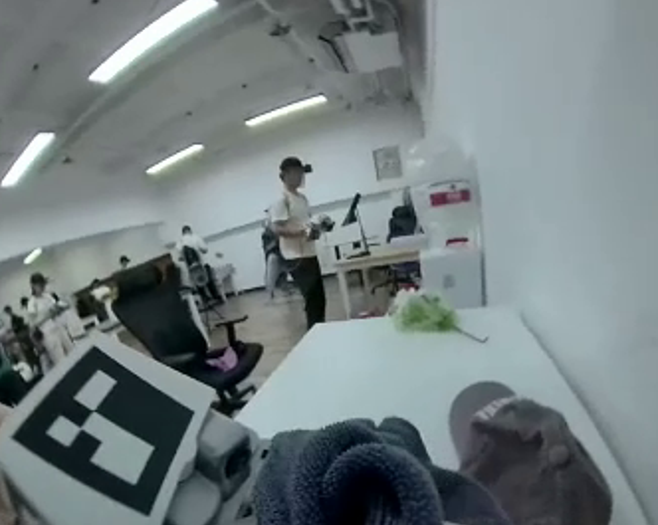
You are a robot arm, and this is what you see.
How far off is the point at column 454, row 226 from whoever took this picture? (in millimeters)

About 1382 millimeters.

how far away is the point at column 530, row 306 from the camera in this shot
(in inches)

Its depth is about 27.6 inches.

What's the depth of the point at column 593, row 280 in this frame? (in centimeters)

It's about 38.4 centimeters away.

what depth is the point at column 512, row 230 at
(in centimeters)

84.7 centimeters.

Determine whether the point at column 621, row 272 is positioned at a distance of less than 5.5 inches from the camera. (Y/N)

N.

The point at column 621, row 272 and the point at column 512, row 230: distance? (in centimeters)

That's roughly 57.3 centimeters.

